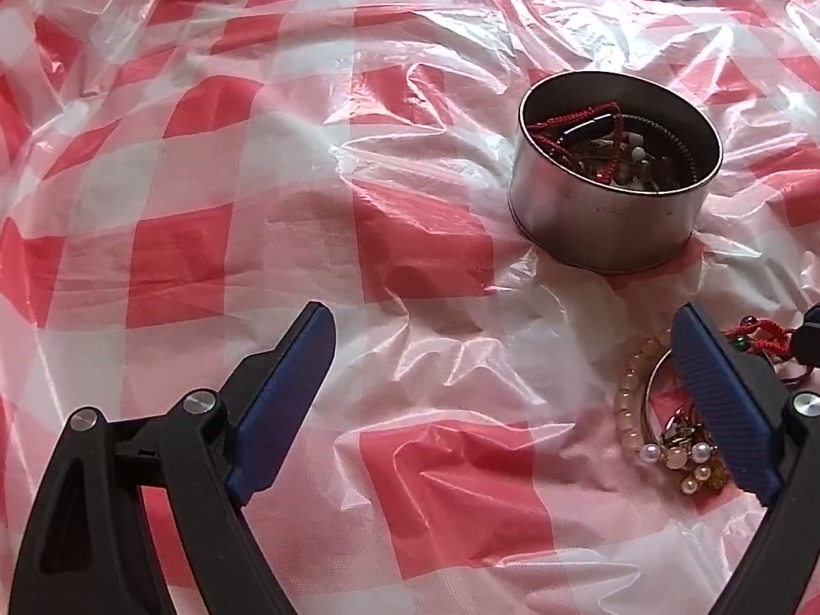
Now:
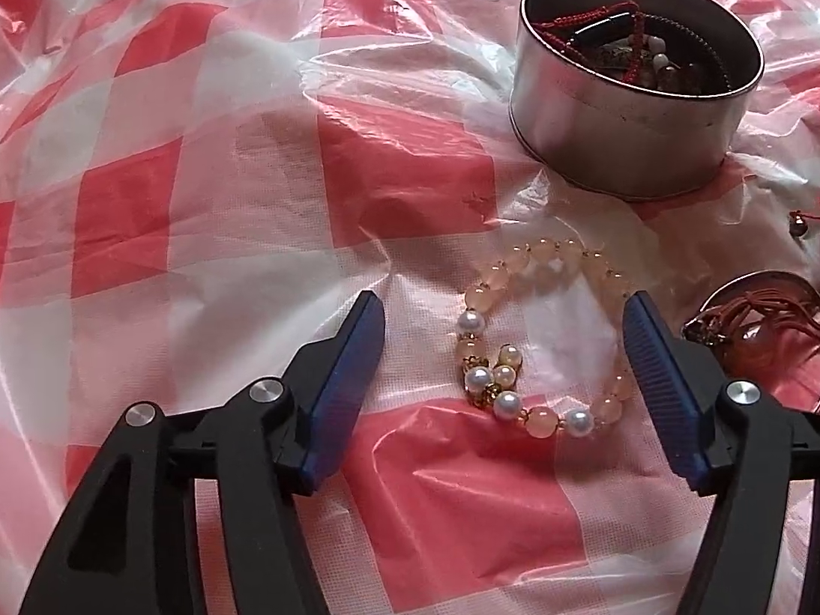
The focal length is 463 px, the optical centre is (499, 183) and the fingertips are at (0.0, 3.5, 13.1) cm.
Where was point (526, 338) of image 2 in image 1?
[515, 378]
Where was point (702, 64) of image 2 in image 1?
[673, 157]
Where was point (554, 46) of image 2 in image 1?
[544, 148]
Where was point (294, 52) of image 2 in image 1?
[328, 136]
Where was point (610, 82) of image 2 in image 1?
[586, 182]
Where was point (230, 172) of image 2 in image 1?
[278, 238]
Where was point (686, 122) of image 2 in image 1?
[650, 213]
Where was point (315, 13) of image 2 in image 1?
[344, 99]
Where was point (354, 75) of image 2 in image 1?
[380, 162]
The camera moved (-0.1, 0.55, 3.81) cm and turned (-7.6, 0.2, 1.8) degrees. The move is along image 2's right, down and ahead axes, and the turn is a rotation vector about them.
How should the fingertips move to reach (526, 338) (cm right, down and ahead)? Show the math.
Same point in image 1: (515, 378)
Lens distortion: too large to triangulate
Estimated depth ≈ 12.3 cm
Right of the camera ≈ 0.7 cm
Down from the camera ≈ 4.3 cm
From the fingertips = (right, down, depth) - fingertips = (0.7, 4.3, 12.3) - (0.0, 3.5, 13.1) = (0.7, 0.8, -0.8) cm
Would closing now pinch that exact spot? yes
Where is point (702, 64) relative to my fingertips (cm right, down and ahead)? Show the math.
Same point in image 1: (673, 157)
Lens distortion: too large to triangulate
Estimated depth ≈ 17.9 cm
Right of the camera ≈ 8.6 cm
Down from the camera ≈ -5.1 cm
From the fingertips = (right, down, depth) - fingertips = (8.6, -5.1, 17.9) - (0.0, 3.5, 13.1) = (8.6, -8.6, 4.8) cm
Would closing now pinch that exact spot? no
